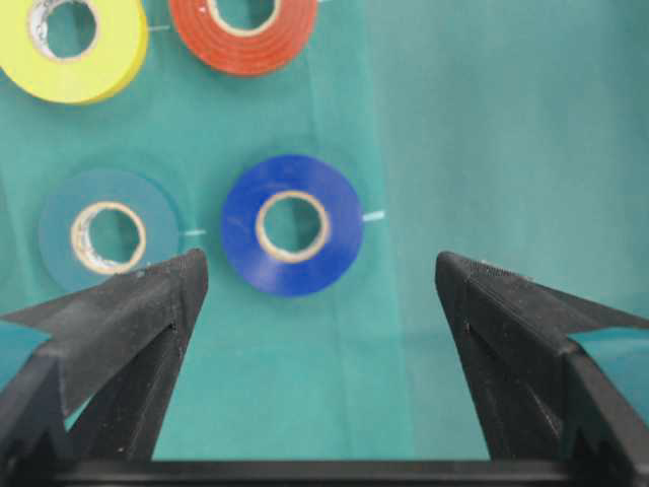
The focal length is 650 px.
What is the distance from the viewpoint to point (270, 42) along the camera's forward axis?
330 mm

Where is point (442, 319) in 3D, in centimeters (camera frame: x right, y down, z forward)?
(7.4, 4.6, 37.3)

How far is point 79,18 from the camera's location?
1.119 feet

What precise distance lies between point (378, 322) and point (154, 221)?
13.7 centimetres

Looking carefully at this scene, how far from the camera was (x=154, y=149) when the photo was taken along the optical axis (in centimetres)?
35.1

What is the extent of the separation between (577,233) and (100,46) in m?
0.282

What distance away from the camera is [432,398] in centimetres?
37.9

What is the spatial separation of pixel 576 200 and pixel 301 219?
160 millimetres

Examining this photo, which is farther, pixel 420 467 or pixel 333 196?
pixel 333 196

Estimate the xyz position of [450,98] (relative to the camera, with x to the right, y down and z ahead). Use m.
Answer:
(0.076, -0.079, 0.361)

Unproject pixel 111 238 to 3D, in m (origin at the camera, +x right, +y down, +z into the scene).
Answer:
(-0.111, 0.000, 0.354)

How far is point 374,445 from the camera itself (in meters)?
0.379

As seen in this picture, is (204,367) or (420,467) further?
(204,367)

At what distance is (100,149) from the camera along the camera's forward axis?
0.350 m

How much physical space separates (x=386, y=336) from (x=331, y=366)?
36 mm

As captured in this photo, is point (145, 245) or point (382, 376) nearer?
point (145, 245)

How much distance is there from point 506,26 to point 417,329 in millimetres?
177

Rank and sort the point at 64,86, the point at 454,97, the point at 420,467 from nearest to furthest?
the point at 420,467 → the point at 64,86 → the point at 454,97

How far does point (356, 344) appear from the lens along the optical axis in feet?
1.213

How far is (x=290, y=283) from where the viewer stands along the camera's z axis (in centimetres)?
34.3

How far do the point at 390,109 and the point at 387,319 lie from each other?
0.389 ft

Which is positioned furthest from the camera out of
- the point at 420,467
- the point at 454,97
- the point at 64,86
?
the point at 454,97

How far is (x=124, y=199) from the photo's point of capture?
33.5 centimetres
